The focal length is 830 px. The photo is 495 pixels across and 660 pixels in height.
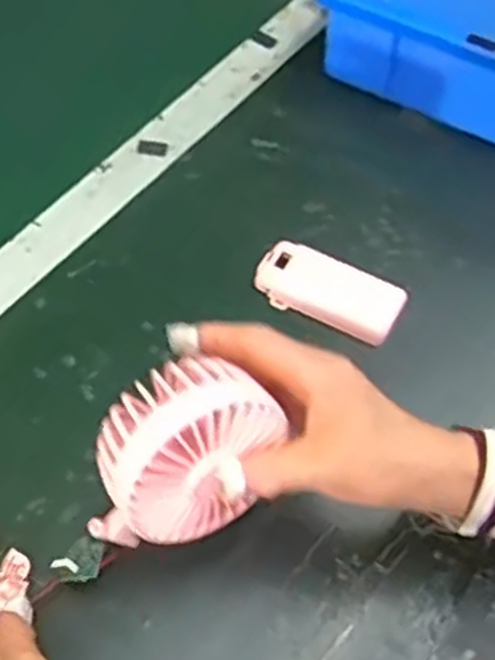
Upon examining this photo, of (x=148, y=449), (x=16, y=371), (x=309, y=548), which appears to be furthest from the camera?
(x=16, y=371)

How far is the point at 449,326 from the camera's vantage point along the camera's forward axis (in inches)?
21.58

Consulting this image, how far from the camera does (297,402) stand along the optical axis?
38.5cm

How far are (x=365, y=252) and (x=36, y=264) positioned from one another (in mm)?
224

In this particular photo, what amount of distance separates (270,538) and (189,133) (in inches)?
12.65

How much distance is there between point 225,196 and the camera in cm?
61.2

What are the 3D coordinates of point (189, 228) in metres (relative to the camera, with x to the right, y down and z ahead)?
(-0.041, -0.069, 0.593)

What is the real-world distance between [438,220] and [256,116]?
15.9 cm

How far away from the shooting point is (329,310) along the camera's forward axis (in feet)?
1.81

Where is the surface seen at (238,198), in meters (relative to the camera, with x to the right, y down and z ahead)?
(-0.007, -0.091, 0.613)

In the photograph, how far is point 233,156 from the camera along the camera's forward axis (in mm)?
636

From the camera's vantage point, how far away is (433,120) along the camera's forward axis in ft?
2.17

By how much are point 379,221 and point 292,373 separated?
25.1cm

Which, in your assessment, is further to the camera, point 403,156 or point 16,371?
point 403,156

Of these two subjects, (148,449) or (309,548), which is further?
(309,548)

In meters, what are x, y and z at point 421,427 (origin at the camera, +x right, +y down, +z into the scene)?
(0.081, 0.046, 0.393)

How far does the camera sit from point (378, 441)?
0.38 meters

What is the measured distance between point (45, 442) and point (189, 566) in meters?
0.12

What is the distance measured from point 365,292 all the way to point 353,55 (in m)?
0.20

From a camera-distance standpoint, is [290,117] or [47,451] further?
[290,117]

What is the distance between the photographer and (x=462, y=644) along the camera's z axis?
0.44 meters

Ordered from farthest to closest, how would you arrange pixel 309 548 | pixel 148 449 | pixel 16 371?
pixel 16 371
pixel 309 548
pixel 148 449

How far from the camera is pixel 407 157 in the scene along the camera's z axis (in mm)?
643
